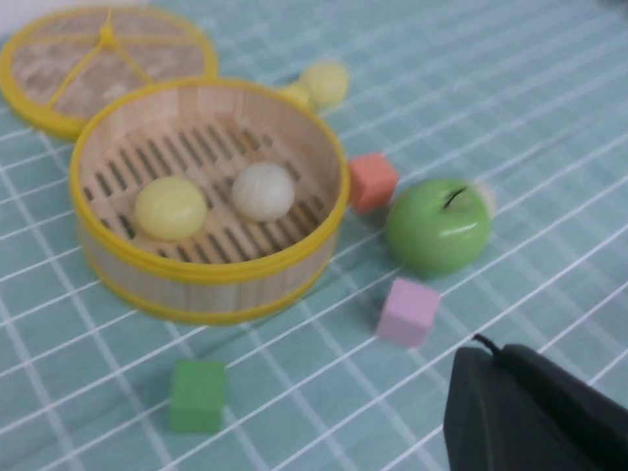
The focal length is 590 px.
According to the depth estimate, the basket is 39.2 cm from the camera.
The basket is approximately 20.0 cm in width.
